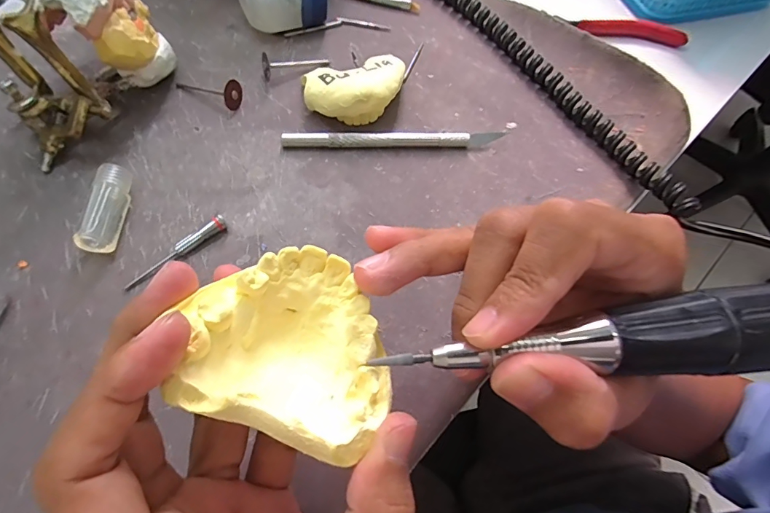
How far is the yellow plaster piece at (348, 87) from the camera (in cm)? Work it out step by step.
Opposite edges: (303, 97), (404, 76)
Physical span across the view ≈ 6.5 cm
Apparent span = √((404 - 303)² + (97 - 76)²) = 103 px
Focal length ≈ 410 px
Depth = focal length × physical span / apparent span = 410 × 6.5 / 103 = 25.9 cm
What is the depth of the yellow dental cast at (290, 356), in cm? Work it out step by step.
Opposite edges: (161, 387), (391, 387)
Physical span across the view ≈ 7.2 cm
Apparent span = 391 - 161 = 230 px
Depth = focal length × physical span / apparent span = 410 × 7.2 / 230 = 12.8 cm
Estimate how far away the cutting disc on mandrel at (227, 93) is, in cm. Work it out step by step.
Opposite edges: (176, 82), (239, 109)
Physical span across the view ≈ 4.4 cm
Apparent span = √((239 - 176)² + (109 - 82)²) = 69 px
Depth = focal length × physical span / apparent span = 410 × 4.4 / 69 = 26.1 cm
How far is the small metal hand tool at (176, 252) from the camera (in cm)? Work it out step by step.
Opposite edges: (125, 286), (226, 224)
Physical span across the view ≈ 6.3 cm
Apparent span = √((226 - 125)² + (286 - 224)²) = 119 px
Depth = focal length × physical span / apparent span = 410 × 6.3 / 119 = 21.7 cm
